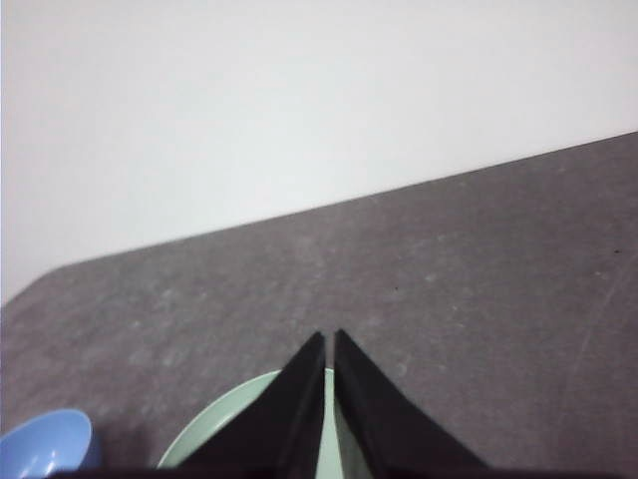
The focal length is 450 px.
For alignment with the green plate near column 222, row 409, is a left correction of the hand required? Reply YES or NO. YES
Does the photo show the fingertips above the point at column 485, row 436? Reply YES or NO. YES
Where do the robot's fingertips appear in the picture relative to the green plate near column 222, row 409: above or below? above
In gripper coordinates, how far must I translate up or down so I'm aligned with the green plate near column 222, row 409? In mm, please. down 227 millimeters
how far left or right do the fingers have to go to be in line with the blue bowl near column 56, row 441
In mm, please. left 262 millimeters
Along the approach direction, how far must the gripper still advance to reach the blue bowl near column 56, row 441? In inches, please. about 9.1 inches
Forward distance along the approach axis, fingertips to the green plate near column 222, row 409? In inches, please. about 9.0 inches
